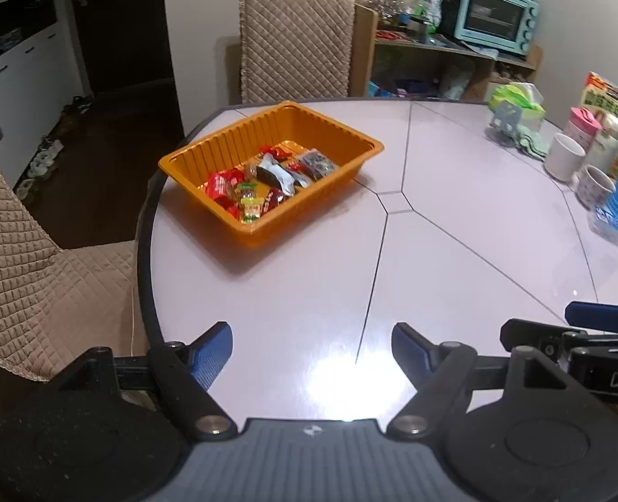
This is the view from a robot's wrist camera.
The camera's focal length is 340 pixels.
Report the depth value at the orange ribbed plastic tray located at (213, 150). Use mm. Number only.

500

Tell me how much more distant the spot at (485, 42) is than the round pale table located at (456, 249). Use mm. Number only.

676

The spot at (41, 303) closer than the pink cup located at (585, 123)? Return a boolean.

false

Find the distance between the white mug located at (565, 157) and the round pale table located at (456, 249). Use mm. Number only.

406

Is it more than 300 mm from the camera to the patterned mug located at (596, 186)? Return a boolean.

true

